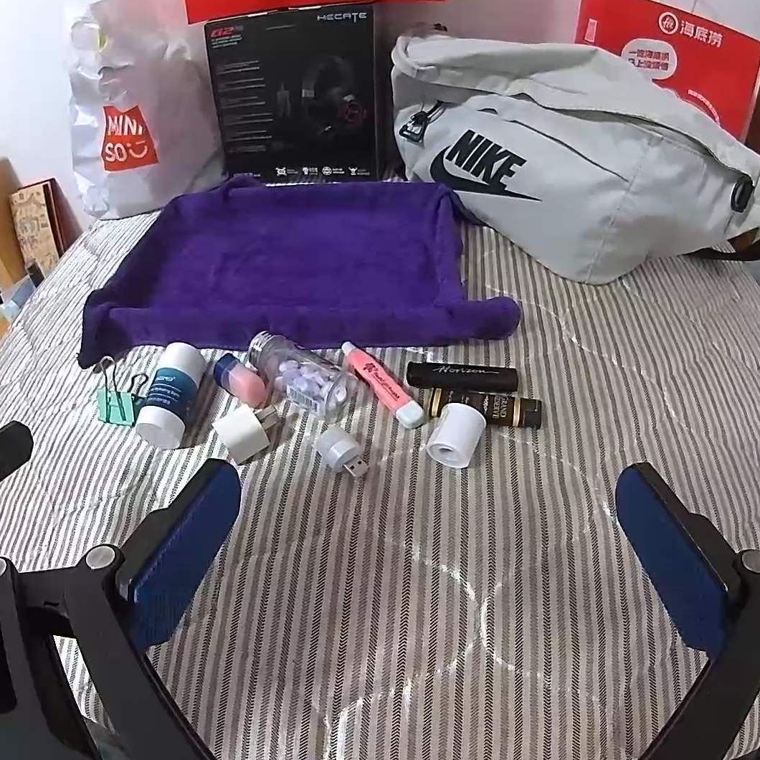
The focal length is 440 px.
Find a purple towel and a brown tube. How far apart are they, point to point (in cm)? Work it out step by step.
Purple towel: pixel (325, 265), depth: about 41.2 cm
Brown tube: pixel (500, 411), depth: about 29.6 cm
Difference across the image: about 19.0 cm
Depth difference = 41.2 - 29.6 = 11.6 cm
Total distance = sqrt(difference across the image^2 + depth difference^2) = sqrt(19.0^2 + 11.6^2) = 22.3 cm
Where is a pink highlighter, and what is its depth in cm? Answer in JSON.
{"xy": [409, 414], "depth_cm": 29.3}
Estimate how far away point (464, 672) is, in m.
0.185
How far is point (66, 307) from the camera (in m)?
0.379
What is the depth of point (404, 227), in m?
0.454
